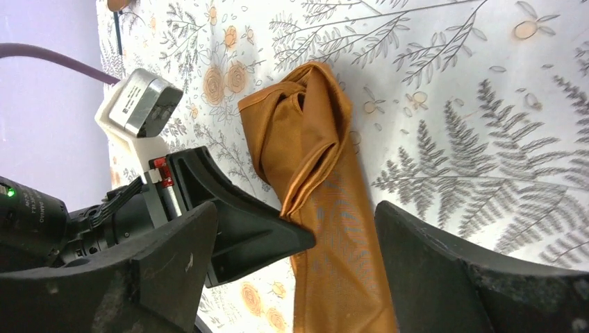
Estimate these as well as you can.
Prompt: Current distance from fingertips to the cloth at pixel column 295, row 114? (in cm) Answer in a sentence.
Response: I'd put it at 9.4 centimetres.

